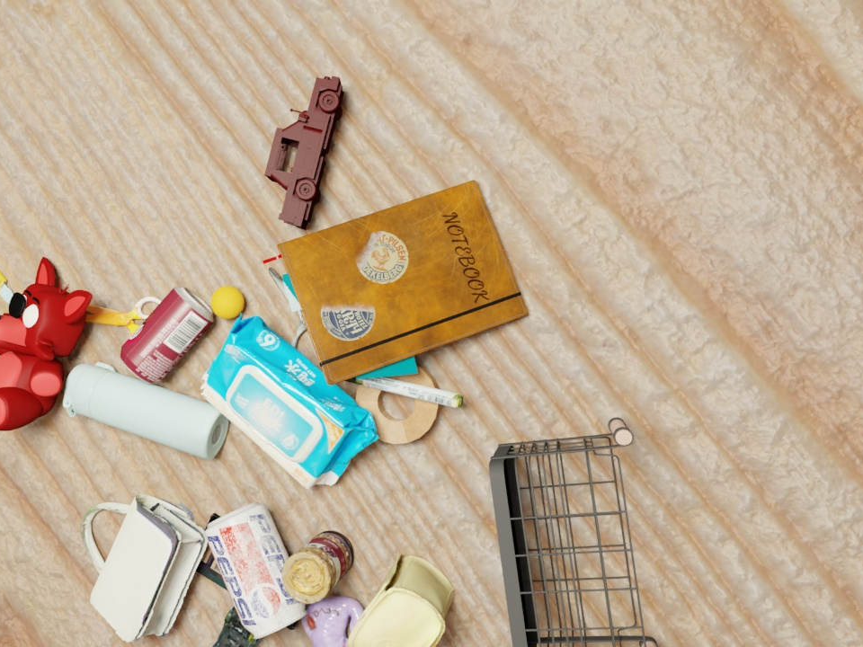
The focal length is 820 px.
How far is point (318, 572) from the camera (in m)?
0.892
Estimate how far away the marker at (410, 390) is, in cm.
91.1
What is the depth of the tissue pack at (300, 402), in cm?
94.0
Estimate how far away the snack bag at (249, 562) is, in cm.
99.0
